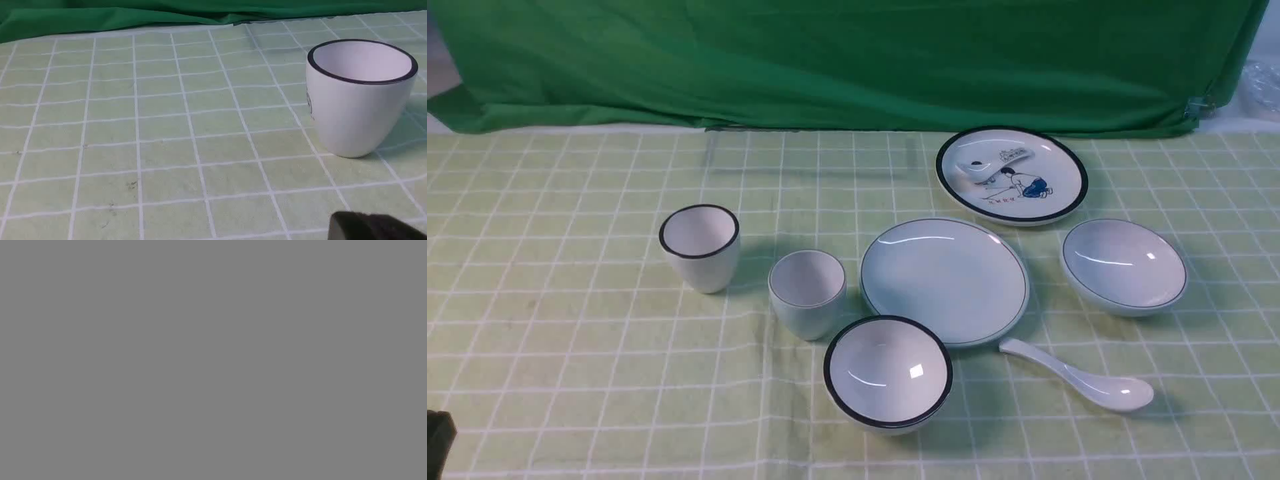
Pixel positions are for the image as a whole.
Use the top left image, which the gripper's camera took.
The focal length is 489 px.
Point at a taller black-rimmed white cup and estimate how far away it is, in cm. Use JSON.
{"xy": [359, 96], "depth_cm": 33.5}
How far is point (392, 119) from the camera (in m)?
0.357
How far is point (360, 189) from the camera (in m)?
0.352
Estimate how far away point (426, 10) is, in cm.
63.2
